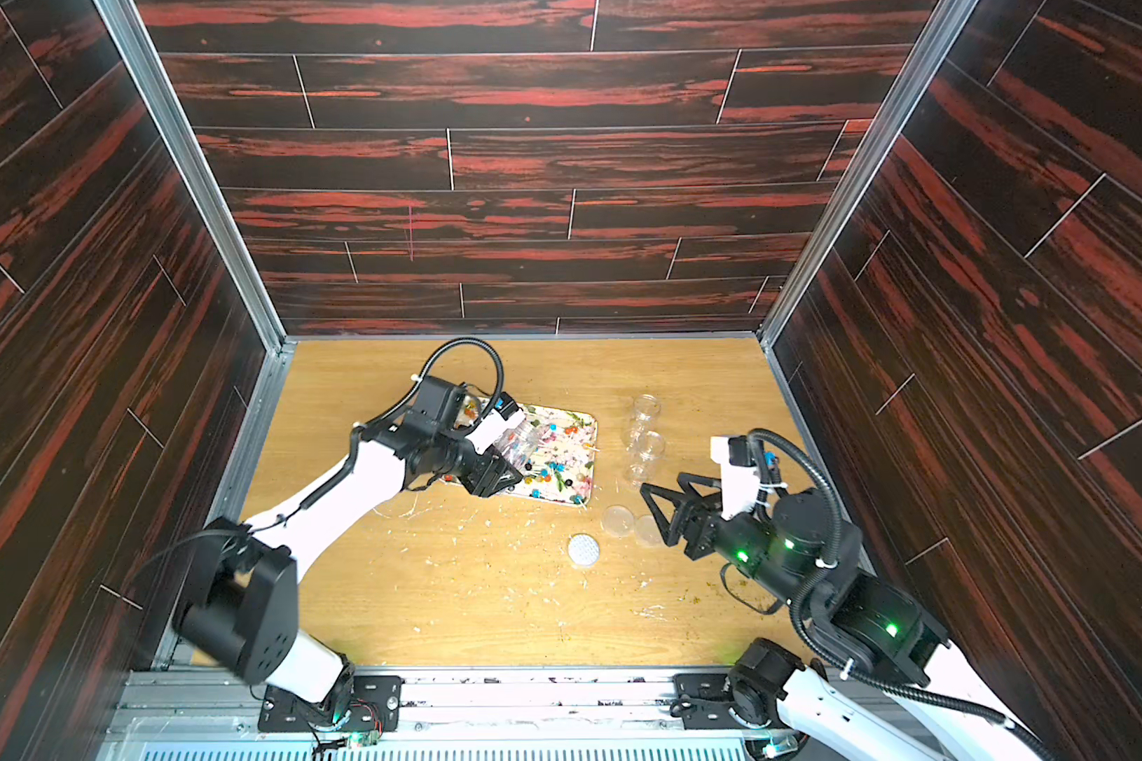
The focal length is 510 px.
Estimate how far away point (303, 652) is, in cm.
56.0
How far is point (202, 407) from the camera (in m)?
0.966
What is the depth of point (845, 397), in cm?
98.2
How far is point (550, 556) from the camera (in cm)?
89.3
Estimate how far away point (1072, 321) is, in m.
0.588
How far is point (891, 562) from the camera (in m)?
0.878
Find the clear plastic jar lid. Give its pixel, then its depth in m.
(616, 520), 0.934 m
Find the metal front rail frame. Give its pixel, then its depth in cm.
(453, 713), 75.0 cm
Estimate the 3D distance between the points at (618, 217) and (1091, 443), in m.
0.714
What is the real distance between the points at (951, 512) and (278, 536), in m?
0.917
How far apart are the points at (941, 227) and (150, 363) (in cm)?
123.4
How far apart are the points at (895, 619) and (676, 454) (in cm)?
56.3
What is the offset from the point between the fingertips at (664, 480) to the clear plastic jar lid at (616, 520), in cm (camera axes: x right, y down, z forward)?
0.0, 12.1, 26.7
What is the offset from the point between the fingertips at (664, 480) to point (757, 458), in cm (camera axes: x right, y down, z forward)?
4.9, -4.9, -14.1
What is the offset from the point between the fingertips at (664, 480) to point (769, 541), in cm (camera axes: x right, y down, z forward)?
4.5, 2.7, -17.2
